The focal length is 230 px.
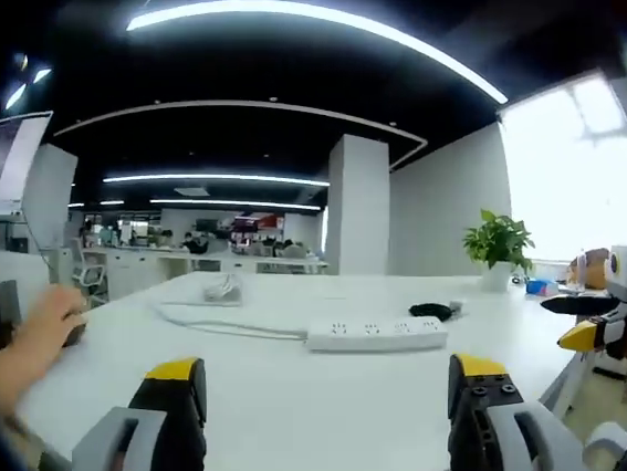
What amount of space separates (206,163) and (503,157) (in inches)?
186.37

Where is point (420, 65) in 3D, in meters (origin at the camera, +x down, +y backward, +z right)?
(-1.629, -1.611, 0.993)

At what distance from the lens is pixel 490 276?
0.784 meters

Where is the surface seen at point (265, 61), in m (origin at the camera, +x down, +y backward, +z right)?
(-1.736, -1.818, -0.478)

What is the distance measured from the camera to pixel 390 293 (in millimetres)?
709

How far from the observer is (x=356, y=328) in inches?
11.72

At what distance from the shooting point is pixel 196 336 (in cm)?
28.7

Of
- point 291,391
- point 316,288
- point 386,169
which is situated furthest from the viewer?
point 386,169

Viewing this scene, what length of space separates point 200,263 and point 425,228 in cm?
287.6

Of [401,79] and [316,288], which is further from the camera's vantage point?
[401,79]

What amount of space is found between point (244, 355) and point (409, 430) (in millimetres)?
207

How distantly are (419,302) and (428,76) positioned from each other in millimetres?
2274

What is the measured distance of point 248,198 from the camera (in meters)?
4.843

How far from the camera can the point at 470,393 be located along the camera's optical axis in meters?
0.056

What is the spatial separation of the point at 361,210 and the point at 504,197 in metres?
1.847

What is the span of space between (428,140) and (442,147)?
294mm

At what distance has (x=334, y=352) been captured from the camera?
0.275 metres

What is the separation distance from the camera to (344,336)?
27.8 centimetres

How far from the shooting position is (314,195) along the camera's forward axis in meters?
4.868

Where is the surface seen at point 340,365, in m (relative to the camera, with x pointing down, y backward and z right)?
(0.149, -0.238, 0.030)

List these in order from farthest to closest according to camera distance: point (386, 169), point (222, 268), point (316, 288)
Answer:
point (386, 169) → point (222, 268) → point (316, 288)

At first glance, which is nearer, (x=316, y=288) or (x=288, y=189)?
(x=316, y=288)
